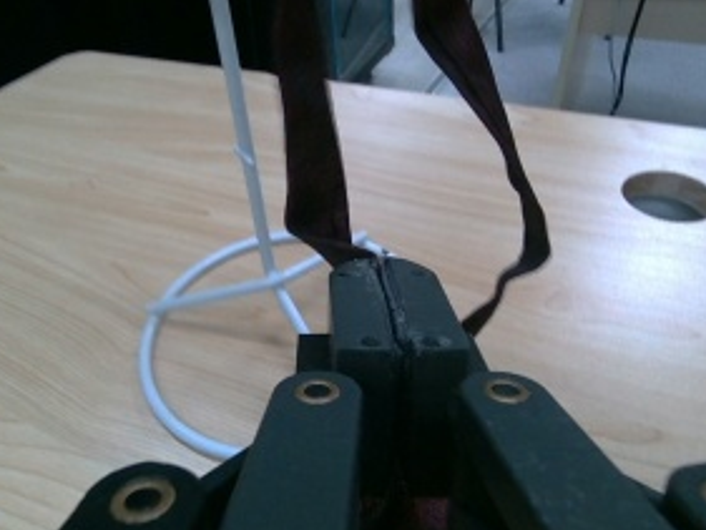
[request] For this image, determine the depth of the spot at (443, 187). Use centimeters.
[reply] About 32.9 cm
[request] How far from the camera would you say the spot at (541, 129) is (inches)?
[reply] About 14.7 in
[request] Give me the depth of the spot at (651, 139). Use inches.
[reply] About 14.0 in
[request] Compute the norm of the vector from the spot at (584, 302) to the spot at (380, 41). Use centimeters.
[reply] About 197.8 cm
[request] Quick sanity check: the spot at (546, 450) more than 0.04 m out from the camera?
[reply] Yep
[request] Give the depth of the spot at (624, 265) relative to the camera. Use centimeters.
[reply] About 27.1 cm
